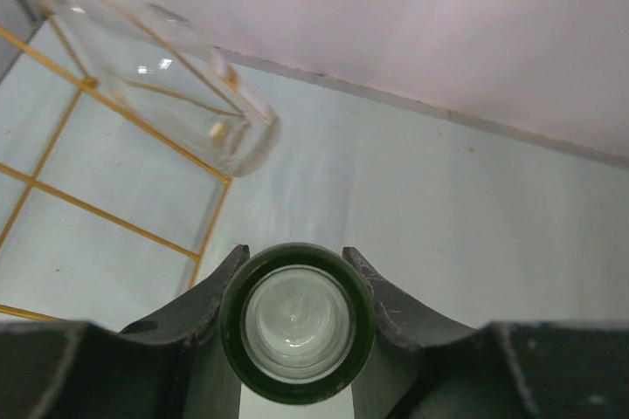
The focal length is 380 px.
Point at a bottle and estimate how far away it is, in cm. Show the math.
Pixel: (169, 78)
Endpoints: (125, 107), (199, 36)
Size in pixels = √((199 - 125)² + (107 - 36)²) = 103 px
Actual size ≈ 8.5 cm
Depth = focal length × actual size / size in pixels = 380 × 8.5 / 103 = 31.4 cm
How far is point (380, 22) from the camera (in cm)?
40.3
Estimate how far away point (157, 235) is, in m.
0.38
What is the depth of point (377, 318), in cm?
8.1
